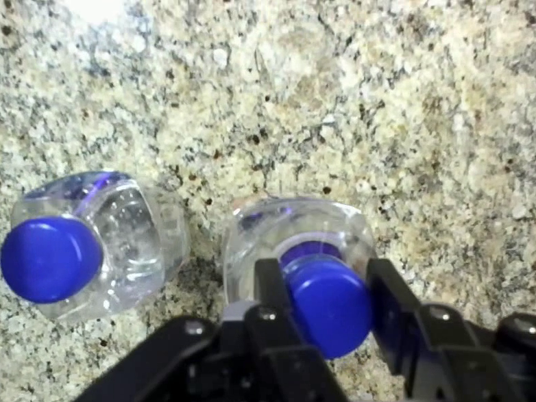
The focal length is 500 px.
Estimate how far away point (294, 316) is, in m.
0.155
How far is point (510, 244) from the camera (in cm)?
34.9
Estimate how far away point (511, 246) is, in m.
0.349
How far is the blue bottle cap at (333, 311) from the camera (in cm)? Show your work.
True span: about 3.3 cm
Edges: (318, 253), (345, 355)
Span in the image = sqrt((345 - 318)^2 + (355 - 253)^2) = 106 px
Distance = focal length * true span / span in the image = 500 * 3.3 / 106 = 15.6 cm
